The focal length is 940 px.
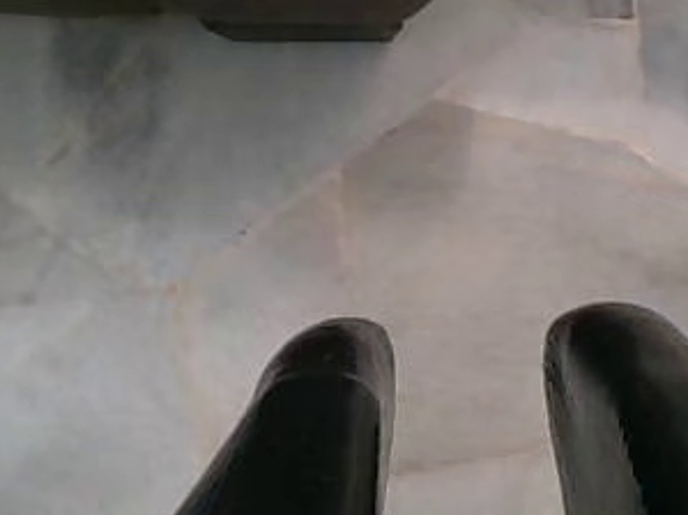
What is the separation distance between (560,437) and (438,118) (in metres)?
0.586

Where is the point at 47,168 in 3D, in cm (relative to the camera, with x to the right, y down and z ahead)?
(-21.2, -6.3, 67.9)

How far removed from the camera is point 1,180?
679 millimetres

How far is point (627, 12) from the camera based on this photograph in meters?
0.679

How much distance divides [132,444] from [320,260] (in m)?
0.183

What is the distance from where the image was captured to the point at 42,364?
2.176 ft

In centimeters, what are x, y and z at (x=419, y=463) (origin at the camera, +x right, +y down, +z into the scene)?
(5.3, 14.3, 64.3)

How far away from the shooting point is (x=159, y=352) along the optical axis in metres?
0.660

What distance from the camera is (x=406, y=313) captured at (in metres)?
0.656

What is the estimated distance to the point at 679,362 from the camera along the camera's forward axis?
81 millimetres

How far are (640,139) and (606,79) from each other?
0.051 meters

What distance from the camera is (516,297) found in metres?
0.654

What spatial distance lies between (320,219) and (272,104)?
91 mm

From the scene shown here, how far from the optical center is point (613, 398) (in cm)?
7.8

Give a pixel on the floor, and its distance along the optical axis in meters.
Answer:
[578, 203], 0.661 meters
